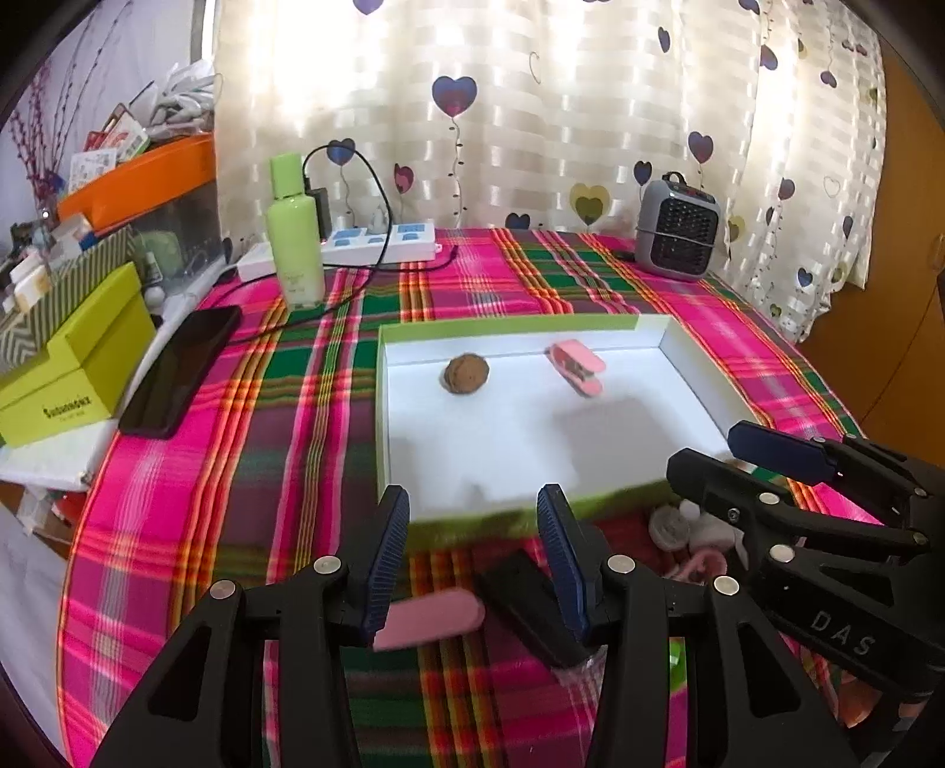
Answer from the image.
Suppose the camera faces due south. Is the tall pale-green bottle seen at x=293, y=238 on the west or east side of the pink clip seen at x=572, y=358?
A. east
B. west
A.
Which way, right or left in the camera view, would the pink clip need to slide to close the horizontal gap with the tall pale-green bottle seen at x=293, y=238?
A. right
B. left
B.
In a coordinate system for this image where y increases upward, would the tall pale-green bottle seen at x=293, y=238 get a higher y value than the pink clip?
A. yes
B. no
A.
